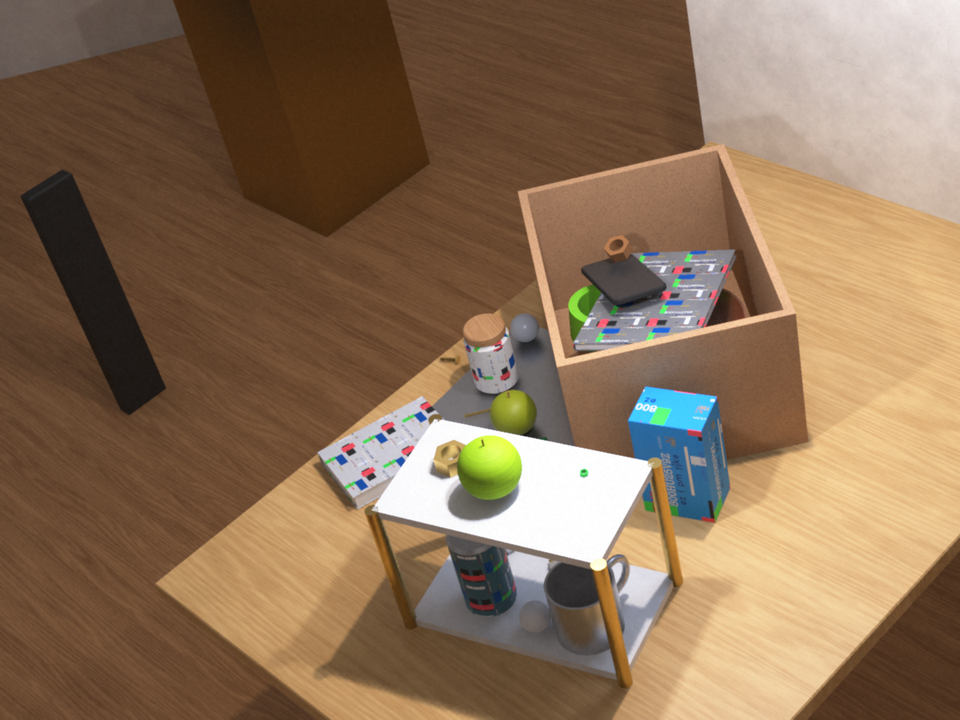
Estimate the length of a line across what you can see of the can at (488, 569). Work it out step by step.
Real size ≈ 6.5 cm
Endpoints: (457, 579), (509, 563)
Size in the image = √((509 − 457)² + (579 − 563)²) = 54 px
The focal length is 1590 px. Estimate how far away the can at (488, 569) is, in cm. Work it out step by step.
Distance = focal length × real size / size in the image = 1590 × 6.5 / 54 = 191.4 cm
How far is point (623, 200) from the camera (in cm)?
229.2
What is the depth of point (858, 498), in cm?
200.1
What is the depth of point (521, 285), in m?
3.585
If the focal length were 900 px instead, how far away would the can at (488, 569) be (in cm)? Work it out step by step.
Distance = focal length × real size / size in the image = 900 × 6.5 / 54 = 108.3 cm
